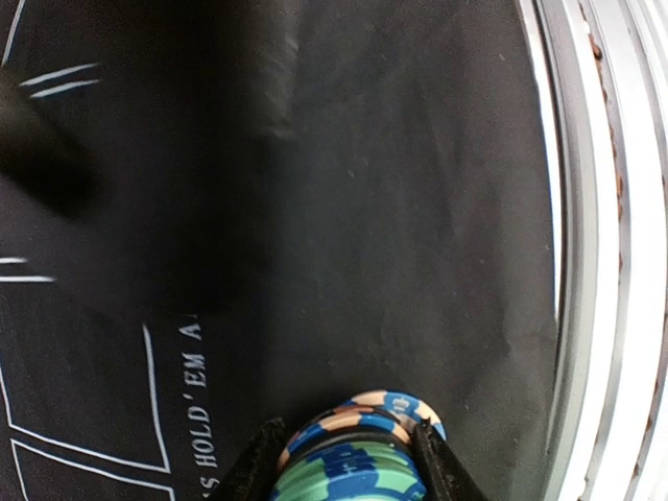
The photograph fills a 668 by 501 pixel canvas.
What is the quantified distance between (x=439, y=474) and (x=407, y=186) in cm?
7.6

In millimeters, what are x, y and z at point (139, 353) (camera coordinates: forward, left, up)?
(100, 67, -30)

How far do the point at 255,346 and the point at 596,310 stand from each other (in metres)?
0.115

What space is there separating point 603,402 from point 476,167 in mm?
99

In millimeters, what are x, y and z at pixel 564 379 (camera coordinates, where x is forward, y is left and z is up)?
(99, -75, -40)

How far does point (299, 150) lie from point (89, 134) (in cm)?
8.3

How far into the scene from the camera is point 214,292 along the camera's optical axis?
0.100m

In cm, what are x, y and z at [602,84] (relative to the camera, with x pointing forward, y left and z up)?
(10.6, -10.8, 7.4)

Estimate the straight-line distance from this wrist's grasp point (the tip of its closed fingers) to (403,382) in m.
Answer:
0.024

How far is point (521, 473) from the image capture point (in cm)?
9.2

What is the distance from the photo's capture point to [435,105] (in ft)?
0.326

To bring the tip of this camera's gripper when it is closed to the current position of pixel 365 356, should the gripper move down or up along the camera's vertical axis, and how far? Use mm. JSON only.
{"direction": "up", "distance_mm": 25}

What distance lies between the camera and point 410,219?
0.324 ft

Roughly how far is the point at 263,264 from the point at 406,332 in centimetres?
4.5

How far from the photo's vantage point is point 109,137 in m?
0.101

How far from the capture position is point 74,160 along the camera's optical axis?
4.00 inches

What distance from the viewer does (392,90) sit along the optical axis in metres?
0.100

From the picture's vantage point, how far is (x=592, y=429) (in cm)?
9.7

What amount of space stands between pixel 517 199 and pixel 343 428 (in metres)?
0.081

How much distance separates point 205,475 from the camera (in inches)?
3.83

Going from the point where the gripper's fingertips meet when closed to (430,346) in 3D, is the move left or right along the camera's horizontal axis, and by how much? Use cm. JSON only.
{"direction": "right", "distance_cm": 2.4}

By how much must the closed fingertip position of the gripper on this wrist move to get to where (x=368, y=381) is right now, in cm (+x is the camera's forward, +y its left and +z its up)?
(0.4, -0.6, 1.8)
